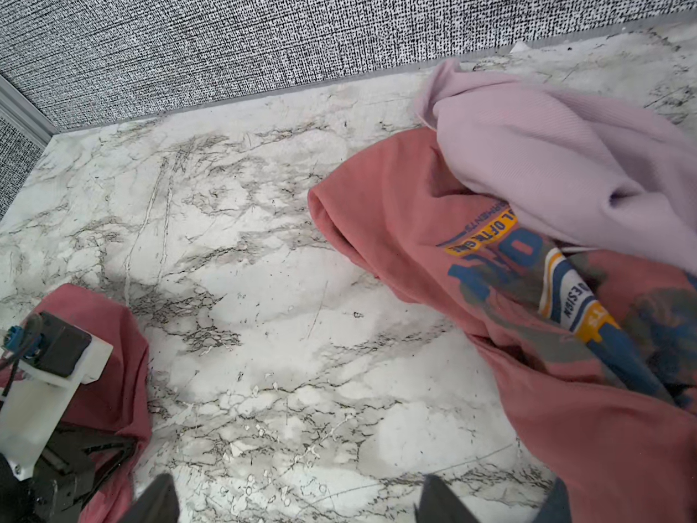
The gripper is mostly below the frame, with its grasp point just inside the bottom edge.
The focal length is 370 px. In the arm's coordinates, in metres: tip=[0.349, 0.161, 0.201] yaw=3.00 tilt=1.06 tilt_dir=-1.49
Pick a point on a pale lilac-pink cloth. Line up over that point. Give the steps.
Pale lilac-pink cloth: at (604, 179)
Going straight down, the gripper lands at: (402, 516)
Gap right in the image ≈ 0.116 m
Gap up in the image ≈ 0.104 m
Image right, in the arm's axes = (cos(yaw), sin(yaw)) = (cos(3.00), sin(3.00)) = (-0.990, 0.141)
Image up, in the arm's axes = (-sin(yaw), cos(yaw)) = (-0.141, -0.990)
Move = gap right · image right + gap up · image up = 0.116 · (-0.990, 0.141) + 0.104 · (-0.141, -0.990) = (-0.130, -0.087) m
Goal = tip + move = (0.349, 0.161) + (-0.130, -0.087) = (0.219, 0.074) m
Distance to move = √((-0.130)² + (-0.087)²) = 0.156 m
Lined up before moving (within 0.02 m)? 0.156 ≥ 0.02, so no
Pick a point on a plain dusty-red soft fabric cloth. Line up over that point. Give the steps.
Plain dusty-red soft fabric cloth: at (107, 405)
Going straight down, the gripper lands at: (402, 516)
Gap right in the image ≈ -0.240 m
Gap up in the image ≈ 0.084 m
Image right, in the arm's axes = (cos(yaw), sin(yaw)) = (cos(3.00), sin(3.00)) = (-0.990, 0.141)
Image up, in the arm's axes = (-sin(yaw), cos(yaw)) = (-0.141, -0.990)
Move = gap right · image right + gap up · image up = -0.240 · (-0.990, 0.141) + 0.084 · (-0.141, -0.990) = (0.226, -0.117) m
Goal = tip + move = (0.349, 0.161) + (0.226, -0.117) = (0.575, 0.044) m
Distance to move = √(0.226² + (-0.117)²) = 0.254 m
Lined up before moving (within 0.02 m)? 0.254 ≥ 0.02, so no
